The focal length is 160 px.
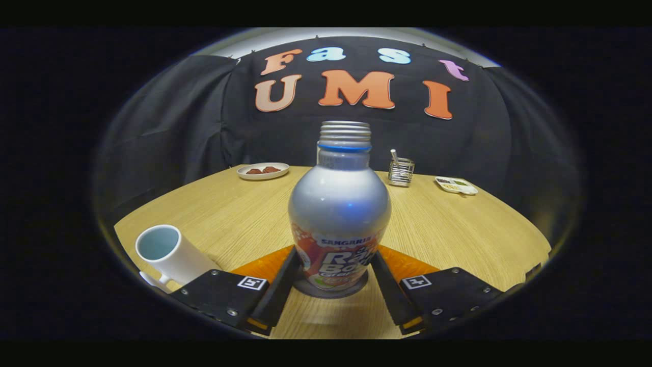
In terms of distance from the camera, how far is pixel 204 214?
279mm

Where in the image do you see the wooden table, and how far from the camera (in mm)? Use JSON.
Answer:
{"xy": [448, 229], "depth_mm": 262}

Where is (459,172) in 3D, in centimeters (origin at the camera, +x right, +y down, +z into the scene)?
(71.4, -8.8, 69.9)

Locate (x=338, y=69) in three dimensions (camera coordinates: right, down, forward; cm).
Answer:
(4.1, -70.9, 64.9)

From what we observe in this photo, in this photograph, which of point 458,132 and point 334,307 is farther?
point 458,132

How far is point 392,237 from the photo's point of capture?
0.25 meters

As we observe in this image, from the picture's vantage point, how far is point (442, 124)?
24.99 inches

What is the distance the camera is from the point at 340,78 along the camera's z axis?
66.7 centimetres

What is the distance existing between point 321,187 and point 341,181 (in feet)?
0.04

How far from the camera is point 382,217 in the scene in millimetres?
94

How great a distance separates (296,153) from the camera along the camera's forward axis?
87.5 cm

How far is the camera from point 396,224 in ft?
0.97

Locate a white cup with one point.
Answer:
(166,252)

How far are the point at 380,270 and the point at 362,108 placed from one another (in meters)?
0.81

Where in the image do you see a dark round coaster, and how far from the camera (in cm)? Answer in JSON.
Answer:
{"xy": [305, 289], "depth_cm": 14.0}

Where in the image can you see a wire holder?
[401, 171]

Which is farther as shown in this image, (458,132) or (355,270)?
(458,132)

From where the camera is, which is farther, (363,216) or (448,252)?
(448,252)

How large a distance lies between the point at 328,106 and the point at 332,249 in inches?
32.62

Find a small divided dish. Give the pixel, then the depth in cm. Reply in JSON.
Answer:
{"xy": [456, 185], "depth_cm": 50.2}

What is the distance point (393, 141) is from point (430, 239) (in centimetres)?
63.7

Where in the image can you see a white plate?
(263, 171)

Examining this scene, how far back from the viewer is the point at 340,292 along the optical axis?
0.14 meters
